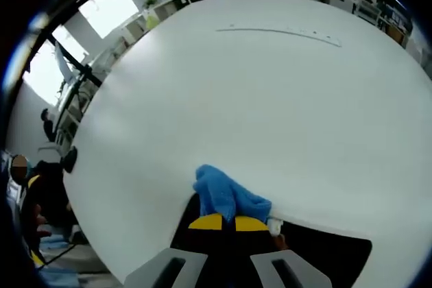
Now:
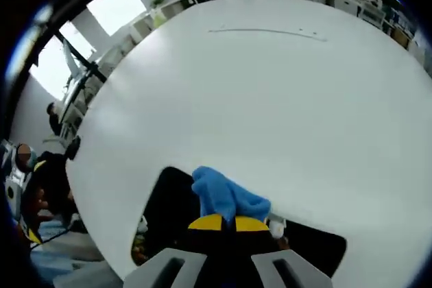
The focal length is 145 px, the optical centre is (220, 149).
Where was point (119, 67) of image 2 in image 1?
[115, 70]
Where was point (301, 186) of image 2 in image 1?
[328, 197]
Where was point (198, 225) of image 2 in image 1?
on the gripper
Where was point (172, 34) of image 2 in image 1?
[169, 35]
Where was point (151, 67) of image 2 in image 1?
[150, 69]
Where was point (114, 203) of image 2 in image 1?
[122, 224]
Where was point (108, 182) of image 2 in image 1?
[112, 200]
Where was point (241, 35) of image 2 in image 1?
[248, 36]
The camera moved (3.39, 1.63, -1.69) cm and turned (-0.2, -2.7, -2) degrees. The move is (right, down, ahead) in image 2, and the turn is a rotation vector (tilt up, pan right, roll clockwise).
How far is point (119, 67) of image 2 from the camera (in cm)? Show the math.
Same point in image 1: (115, 70)
Lens distortion: too large to triangulate
Depth by eye: about 42.9 cm
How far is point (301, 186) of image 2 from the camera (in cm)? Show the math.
Same point in image 1: (328, 197)
Lens distortion: too large to triangulate
Depth by eye: about 12.5 cm
